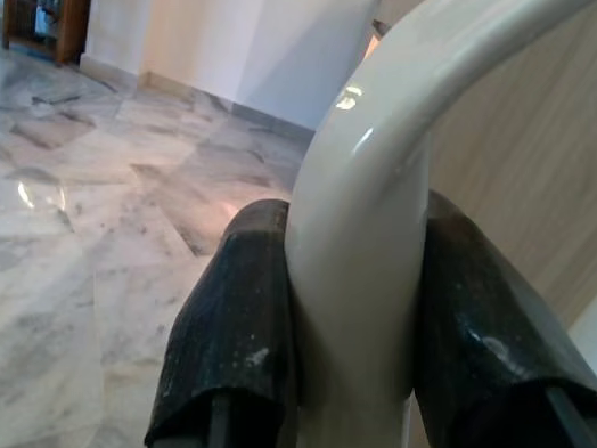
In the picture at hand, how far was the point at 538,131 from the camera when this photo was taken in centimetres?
78.4

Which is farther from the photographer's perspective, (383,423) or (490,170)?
(490,170)

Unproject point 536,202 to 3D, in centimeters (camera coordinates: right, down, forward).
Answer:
(42.1, -3.9, 82.8)

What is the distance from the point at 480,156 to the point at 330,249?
2.683 feet

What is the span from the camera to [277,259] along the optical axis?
0.069 m

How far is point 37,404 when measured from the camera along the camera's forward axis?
878 millimetres

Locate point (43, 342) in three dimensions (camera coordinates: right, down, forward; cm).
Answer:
(-56.9, 26.4, 101.1)

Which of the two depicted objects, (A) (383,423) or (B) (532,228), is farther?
(B) (532,228)

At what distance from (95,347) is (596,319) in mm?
1045

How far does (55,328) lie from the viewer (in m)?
1.060

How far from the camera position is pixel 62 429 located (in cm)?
85.2

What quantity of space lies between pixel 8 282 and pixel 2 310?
4.21 inches

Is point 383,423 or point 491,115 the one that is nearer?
point 383,423

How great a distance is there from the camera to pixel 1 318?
1029 millimetres

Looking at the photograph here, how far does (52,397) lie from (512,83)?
102.5 centimetres

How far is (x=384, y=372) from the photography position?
2.80 inches

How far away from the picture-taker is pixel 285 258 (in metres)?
0.069
